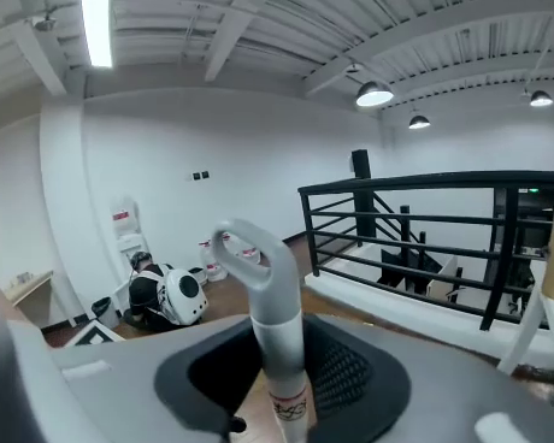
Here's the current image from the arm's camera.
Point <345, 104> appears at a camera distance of 3842 millimeters.
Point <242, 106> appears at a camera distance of 2517 millimeters.
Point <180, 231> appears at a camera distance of 2265 millimeters.
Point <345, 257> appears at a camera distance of 1399 millimeters.
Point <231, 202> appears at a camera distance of 2624 millimeters.
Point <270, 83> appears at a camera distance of 2697 millimeters.
